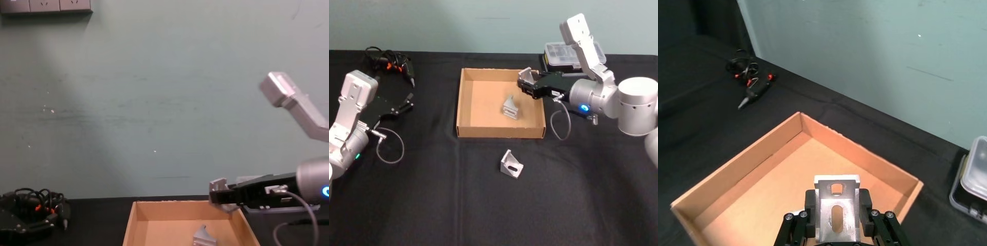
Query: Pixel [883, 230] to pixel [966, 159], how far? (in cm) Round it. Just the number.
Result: 22
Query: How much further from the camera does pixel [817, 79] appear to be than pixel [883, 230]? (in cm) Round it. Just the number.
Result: 79
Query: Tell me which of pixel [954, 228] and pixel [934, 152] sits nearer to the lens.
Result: pixel [954, 228]
